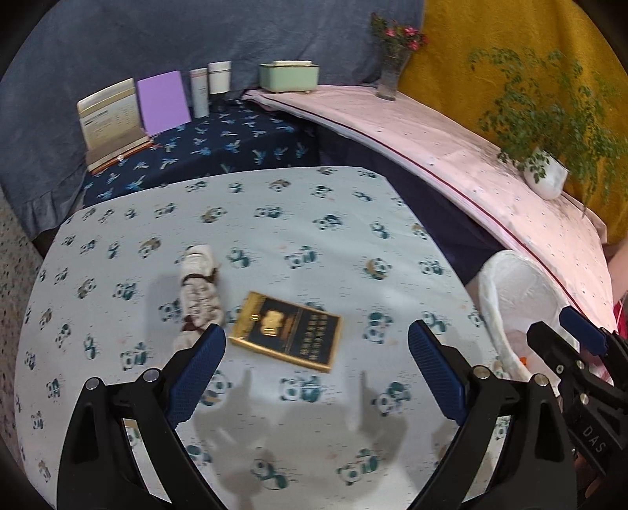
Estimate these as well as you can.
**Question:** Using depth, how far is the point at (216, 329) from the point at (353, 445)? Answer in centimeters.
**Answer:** 15.5

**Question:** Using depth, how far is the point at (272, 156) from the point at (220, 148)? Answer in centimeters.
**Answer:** 17.7

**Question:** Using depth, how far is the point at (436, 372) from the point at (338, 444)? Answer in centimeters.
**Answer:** 13.5

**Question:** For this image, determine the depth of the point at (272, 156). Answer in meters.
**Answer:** 0.666

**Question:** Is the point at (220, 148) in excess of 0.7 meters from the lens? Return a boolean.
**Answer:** False

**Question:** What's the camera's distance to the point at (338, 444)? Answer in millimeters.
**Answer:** 153

